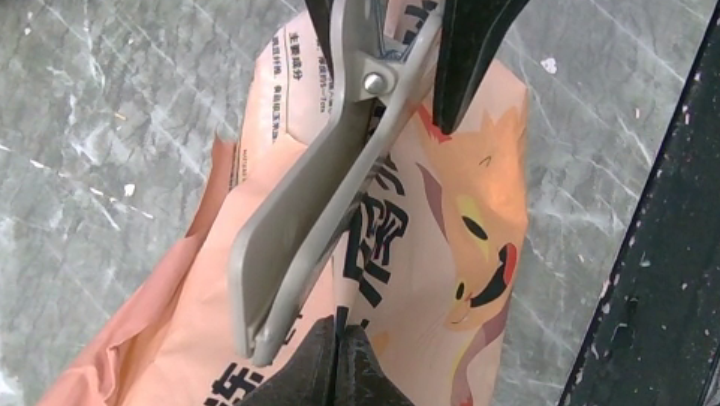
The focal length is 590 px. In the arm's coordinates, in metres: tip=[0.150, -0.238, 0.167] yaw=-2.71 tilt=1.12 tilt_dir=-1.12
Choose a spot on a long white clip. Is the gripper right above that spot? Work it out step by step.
Long white clip: pixel (286, 240)
Where the gripper would land: (365, 372)
Error right in the image ≈ -0.007 m
Error up in the image ≈ 0.011 m
Image right, in the arm's axes = (cos(yaw), sin(yaw)) = (cos(-2.71), sin(-2.71)) = (-0.908, -0.418)
Image up, in the arm's axes = (-sin(yaw), cos(yaw)) = (0.418, -0.908)
Move = error right · image right + error up · image up = -0.007 · (-0.908, -0.418) + 0.011 · (0.418, -0.908) = (0.011, -0.007) m
Target = tip + move = (0.150, -0.238) + (0.011, -0.007) = (0.161, -0.245) m
Length of the move = √(0.011² + (-0.007)²) = 0.013 m
Lined up (within 0.02 m)? 0.013 < 0.02, so yes
